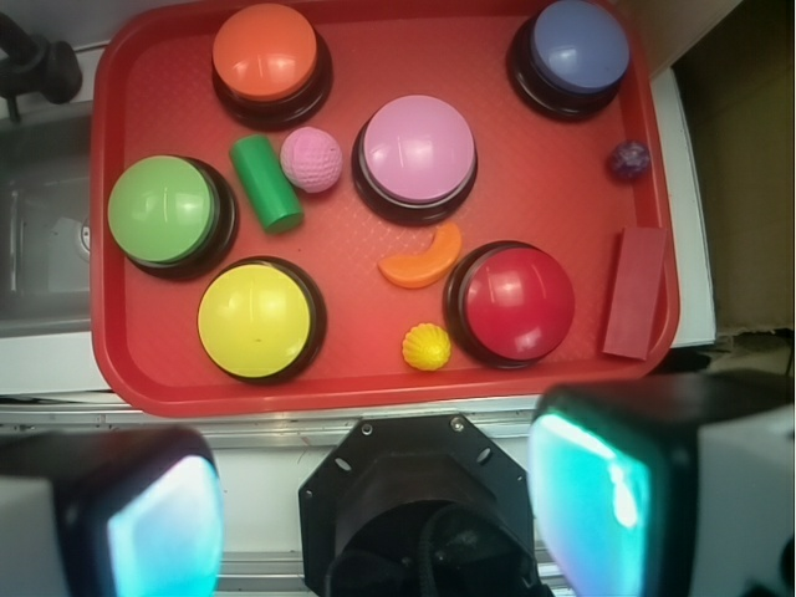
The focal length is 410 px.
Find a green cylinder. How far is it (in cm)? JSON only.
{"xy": [266, 183], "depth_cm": 26.1}
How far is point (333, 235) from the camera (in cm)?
29.0
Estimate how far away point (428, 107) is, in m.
0.263
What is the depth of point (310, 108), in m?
0.287
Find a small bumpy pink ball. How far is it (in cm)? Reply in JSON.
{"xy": [311, 159], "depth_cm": 25.6}
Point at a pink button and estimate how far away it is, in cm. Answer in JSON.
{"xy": [418, 152], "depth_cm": 26.0}
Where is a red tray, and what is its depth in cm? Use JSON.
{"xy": [124, 361], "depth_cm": 27.7}
